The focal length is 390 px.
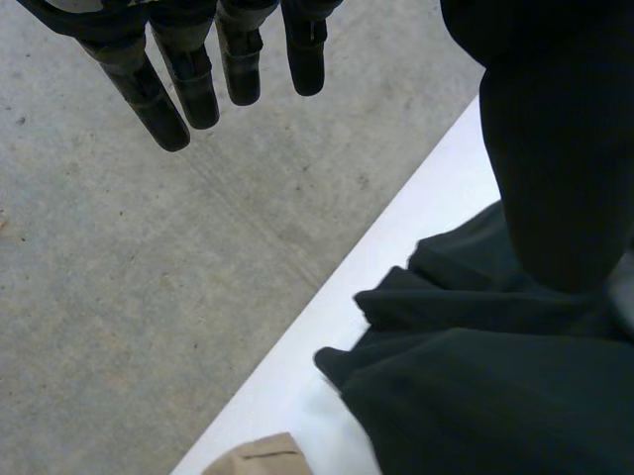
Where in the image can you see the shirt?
[475,397]

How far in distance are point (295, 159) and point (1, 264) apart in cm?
45.2

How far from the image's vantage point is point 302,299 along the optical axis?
0.682 m

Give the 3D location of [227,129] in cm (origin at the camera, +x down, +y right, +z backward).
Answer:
(-18.4, -14.9, -64.0)

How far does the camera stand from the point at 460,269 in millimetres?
356

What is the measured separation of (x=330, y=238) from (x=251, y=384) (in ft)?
0.927

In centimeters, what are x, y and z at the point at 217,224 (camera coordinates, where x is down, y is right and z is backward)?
(-2.7, -16.1, -62.4)

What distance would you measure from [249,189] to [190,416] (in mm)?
368

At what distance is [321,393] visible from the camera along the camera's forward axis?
0.447 m

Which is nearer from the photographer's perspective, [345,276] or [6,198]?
[6,198]

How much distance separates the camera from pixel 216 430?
22.51 inches

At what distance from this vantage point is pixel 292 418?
45.3 cm

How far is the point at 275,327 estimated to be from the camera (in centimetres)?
65.8

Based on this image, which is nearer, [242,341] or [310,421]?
[310,421]

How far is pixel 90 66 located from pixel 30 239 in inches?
10.25

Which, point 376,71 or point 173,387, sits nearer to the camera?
point 173,387

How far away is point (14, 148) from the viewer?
51.0 centimetres

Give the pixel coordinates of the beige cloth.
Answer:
(260,458)

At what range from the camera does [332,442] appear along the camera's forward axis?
37.2cm
